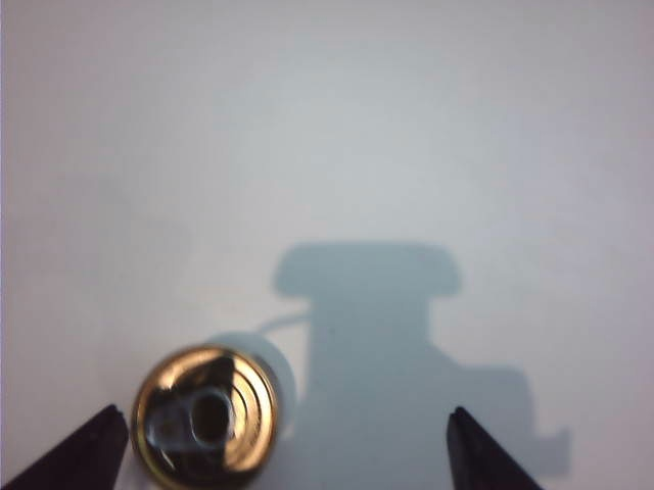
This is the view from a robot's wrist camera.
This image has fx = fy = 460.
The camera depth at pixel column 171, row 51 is 25.8 cm.
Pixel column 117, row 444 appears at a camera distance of 9.3 cm.
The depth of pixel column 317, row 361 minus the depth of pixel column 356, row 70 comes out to -3.6 cm.
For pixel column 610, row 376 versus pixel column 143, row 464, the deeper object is pixel column 610, row 376.
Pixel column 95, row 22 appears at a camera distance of 26.0 cm.
